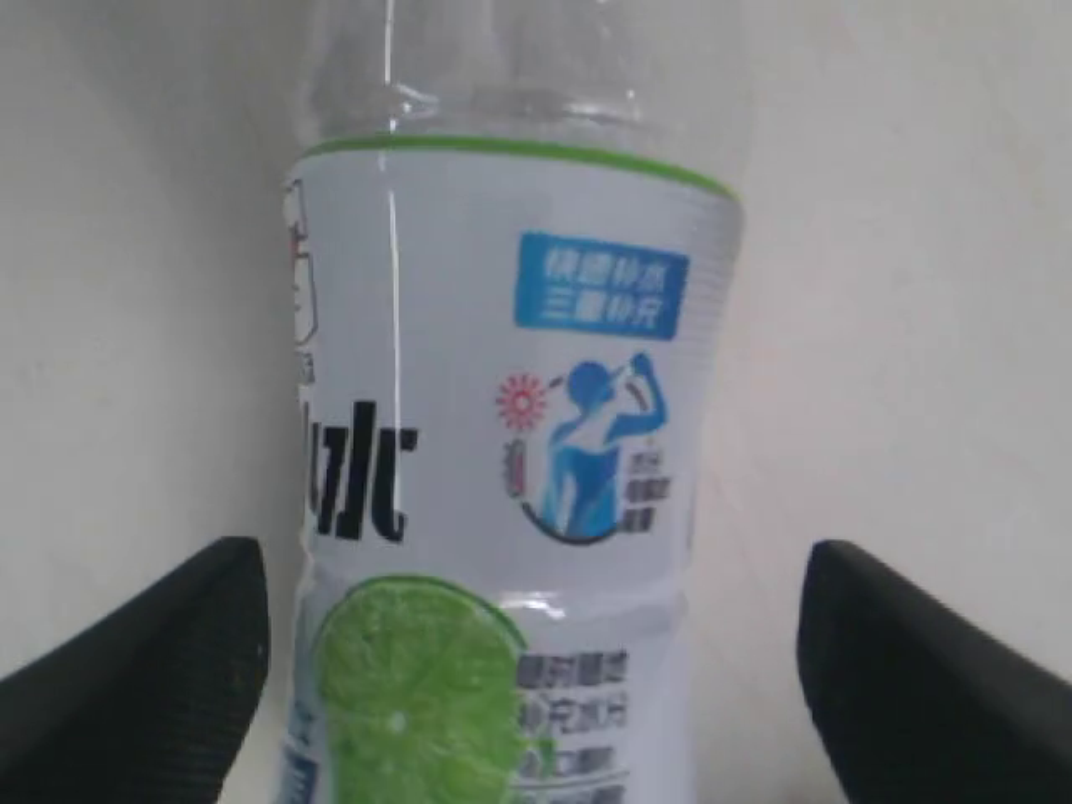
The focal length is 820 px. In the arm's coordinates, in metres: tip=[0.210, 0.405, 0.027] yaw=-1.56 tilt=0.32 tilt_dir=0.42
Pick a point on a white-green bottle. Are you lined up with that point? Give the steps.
White-green bottle: pixel (503, 419)
Going straight down, the gripper lands at: (529, 589)
Offset right in the picture ≈ -0.002 m
Offset up in the picture ≈ 0.027 m
Picture right, in the arm's axes = (cos(yaw), sin(yaw)) = (cos(-1.56), sin(-1.56)) = (0.011, -1.000)
Picture up, in the arm's axes = (-sin(yaw), cos(yaw)) = (1.000, 0.011)
Move = offset right * picture right + offset up * picture up = -0.002 * (0.011, -1.000) + 0.027 * (1.000, 0.011) = (0.027, 0.002) m
Goal = tip + move = (0.210, 0.405) + (0.027, 0.002) = (0.237, 0.407) m
Distance to move = sqrt(0.027^2 + 0.002^2) = 0.027 m
Lined up (within 0.02 m)? 0.027 >= 0.02, so no
